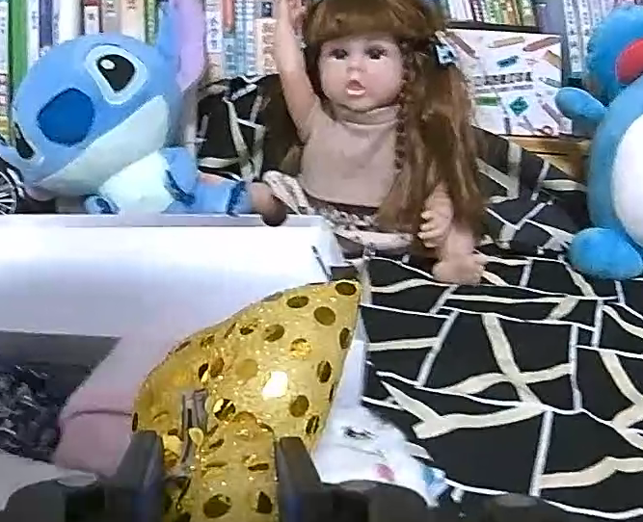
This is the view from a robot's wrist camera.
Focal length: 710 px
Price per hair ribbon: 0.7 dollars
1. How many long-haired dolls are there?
One
2. Could you work out the distance between the gold sequin pouch near x=235, y=426 and pixel x=565, y=325? Reply in plain English.
Around 0.342 m.
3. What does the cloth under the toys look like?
It is a black cloth with a pattern of white and cream lines.
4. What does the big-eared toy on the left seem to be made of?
Soft plush fabric
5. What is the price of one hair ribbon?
One hair ribbon costs 0.7 dollars.
6. Camera distance of the gold sequin pouch near x=235, y=426? Reply in plain English.
It's roughly 0.149 m from the lens.
7. The white box near x=71, y=291 is less than 0.6 m from camera, true?
yes
8. Is it the case that pixel x=568, y=478 is closer to the camera than pixel x=433, y=148?
yes
